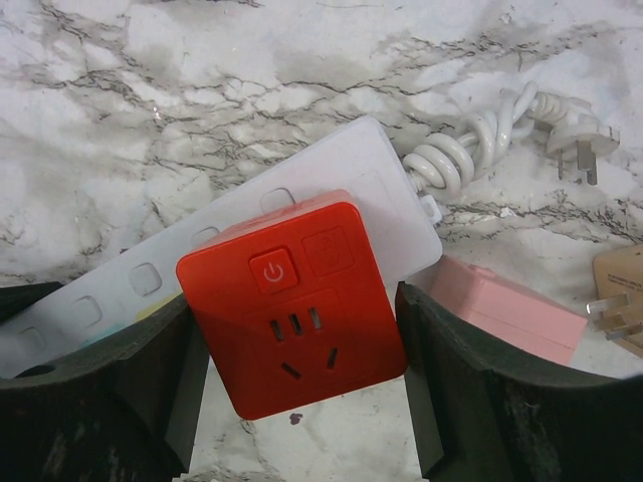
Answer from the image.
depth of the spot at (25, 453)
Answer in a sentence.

By my estimate, the spot at (25, 453) is 5.6 centimetres from the camera.

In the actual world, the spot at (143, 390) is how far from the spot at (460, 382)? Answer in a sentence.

The spot at (143, 390) and the spot at (460, 382) are 6.6 centimetres apart.

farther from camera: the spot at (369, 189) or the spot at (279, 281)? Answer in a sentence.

Of the spot at (369, 189) and the spot at (279, 281), the more remote from the camera is the spot at (369, 189).

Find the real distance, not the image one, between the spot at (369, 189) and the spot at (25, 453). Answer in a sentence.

The distance from the spot at (369, 189) to the spot at (25, 453) is 14.7 centimetres.

